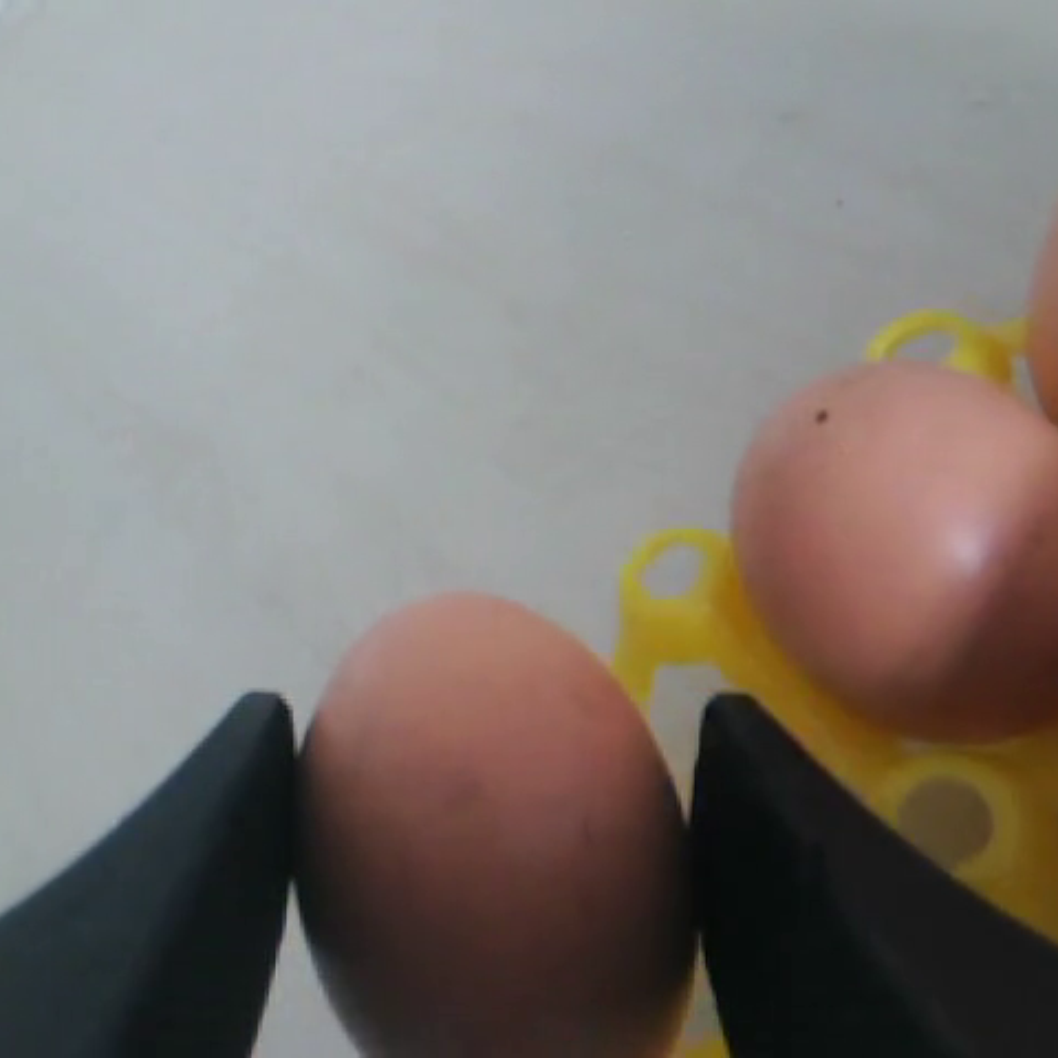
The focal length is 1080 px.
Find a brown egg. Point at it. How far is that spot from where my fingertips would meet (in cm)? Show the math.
Where the fingertips would meet: at (501, 773), depth: about 12.0 cm
Brown egg: at (497, 865), depth: about 9.4 cm
Forward = object depth - fingertip depth = 9.4 - 12.0 = -2.6 cm
Right of the fingertips: about 0.0 cm
Down from the fingertips: about 0.1 cm
Total distance = sqrt(forward^2 + right^2 + down^2) = sqrt((-2.6)^2 + 0.0^2 + 0.1^2) = 2.6 cm
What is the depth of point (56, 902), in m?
0.078
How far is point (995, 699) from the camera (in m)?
0.127
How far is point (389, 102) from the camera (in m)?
0.359
